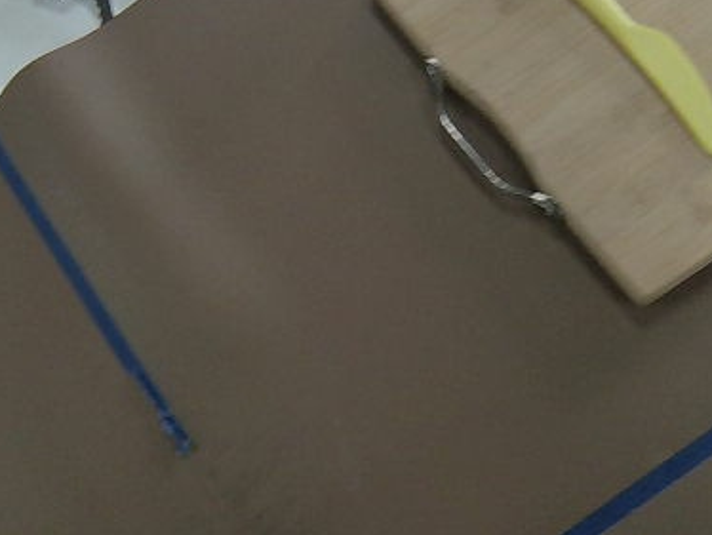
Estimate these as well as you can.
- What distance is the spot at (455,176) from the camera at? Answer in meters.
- I'd say 0.480m.
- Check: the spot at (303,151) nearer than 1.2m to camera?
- Yes.
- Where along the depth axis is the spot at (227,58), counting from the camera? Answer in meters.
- It's 0.528m away.
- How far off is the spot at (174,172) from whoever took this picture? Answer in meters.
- Looks like 0.515m.
